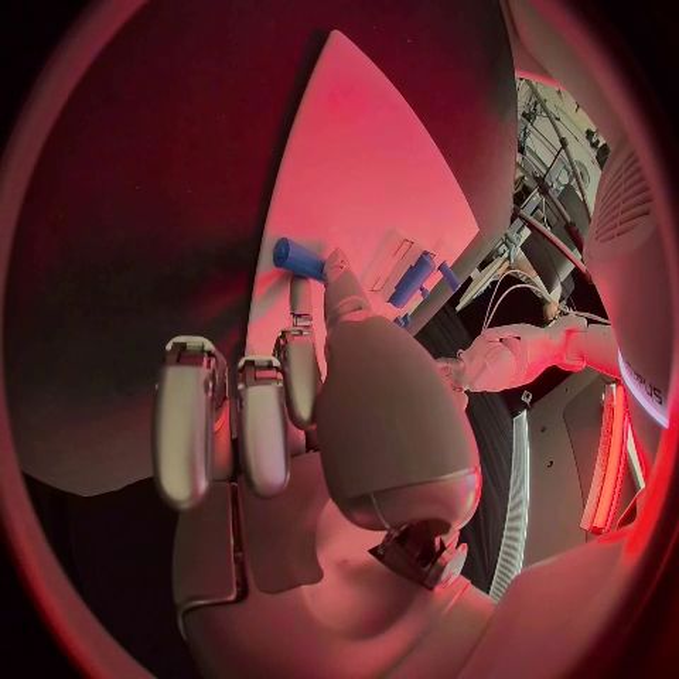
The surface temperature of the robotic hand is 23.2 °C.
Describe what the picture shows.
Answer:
Under red light, a robotic hand reaches towards blue cylindrical pieces on a pale pointed surface, with another robot arm and some equipment at the right.
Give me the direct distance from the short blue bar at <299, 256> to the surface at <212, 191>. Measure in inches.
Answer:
2.2
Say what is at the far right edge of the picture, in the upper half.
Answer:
It is a smooth, curved casing with a slotted vent.
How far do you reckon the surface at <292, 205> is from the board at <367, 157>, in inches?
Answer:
2.0
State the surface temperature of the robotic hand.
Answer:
23.2 °C
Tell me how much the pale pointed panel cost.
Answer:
Can't tell from the photo.
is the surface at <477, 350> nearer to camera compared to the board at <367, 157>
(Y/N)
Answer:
N
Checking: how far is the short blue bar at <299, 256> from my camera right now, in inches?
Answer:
4.2
